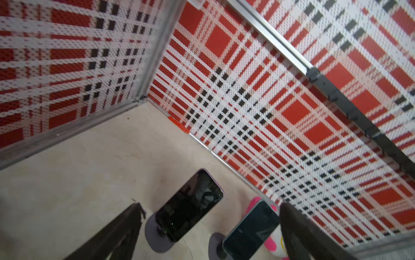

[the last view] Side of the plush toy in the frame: right.
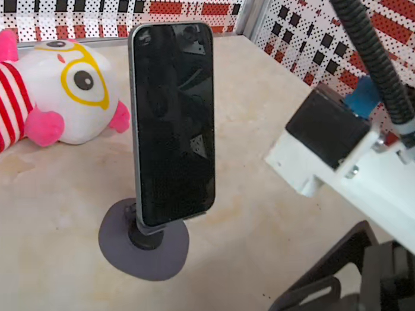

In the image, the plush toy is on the left.
